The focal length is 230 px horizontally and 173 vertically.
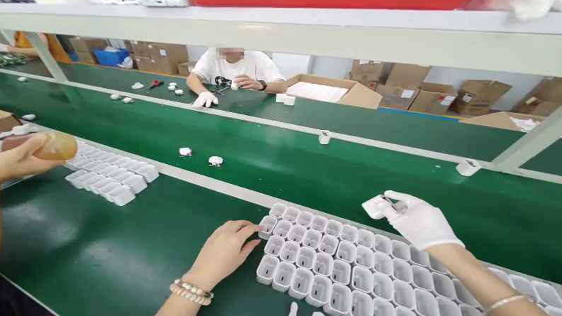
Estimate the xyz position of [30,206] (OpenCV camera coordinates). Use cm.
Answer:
(-63.8, 16.6, 50.3)

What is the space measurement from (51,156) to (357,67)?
10.034 ft

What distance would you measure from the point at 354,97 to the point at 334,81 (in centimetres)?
34.1

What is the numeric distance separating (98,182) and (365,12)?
639mm

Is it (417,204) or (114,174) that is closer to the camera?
(417,204)

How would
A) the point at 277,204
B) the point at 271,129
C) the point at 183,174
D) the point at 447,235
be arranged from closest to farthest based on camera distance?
the point at 447,235, the point at 277,204, the point at 183,174, the point at 271,129

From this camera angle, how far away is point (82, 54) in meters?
4.89

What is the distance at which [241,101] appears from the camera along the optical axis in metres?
1.12

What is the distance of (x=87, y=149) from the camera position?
0.60 metres

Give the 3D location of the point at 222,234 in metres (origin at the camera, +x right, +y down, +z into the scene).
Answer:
(-0.096, 0.166, 0.360)

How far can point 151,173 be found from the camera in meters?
0.55

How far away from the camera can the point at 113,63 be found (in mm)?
4664

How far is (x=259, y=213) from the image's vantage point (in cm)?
50.3

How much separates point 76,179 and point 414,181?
2.987ft

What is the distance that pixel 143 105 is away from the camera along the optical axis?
1.02 meters

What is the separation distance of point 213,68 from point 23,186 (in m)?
1.07

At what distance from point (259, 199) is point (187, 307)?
28.1 centimetres

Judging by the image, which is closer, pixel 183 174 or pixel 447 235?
pixel 447 235

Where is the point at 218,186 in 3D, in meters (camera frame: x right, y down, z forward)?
(-0.155, 0.093, 0.543)

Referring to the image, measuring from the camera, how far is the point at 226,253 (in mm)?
331

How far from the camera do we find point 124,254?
0.49 m

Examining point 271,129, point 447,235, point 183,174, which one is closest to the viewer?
point 447,235
